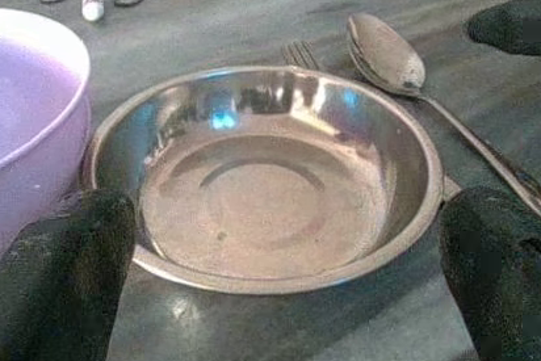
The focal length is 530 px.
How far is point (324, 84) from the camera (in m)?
0.260
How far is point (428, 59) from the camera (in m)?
0.341
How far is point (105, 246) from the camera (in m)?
0.087
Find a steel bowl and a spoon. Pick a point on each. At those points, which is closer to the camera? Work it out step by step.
Steel bowl: at (273, 179), depth ≈ 24.5 cm
Spoon: at (382, 54), depth ≈ 32.4 cm
Compare the depths: 24.5 < 32.4
Answer: steel bowl
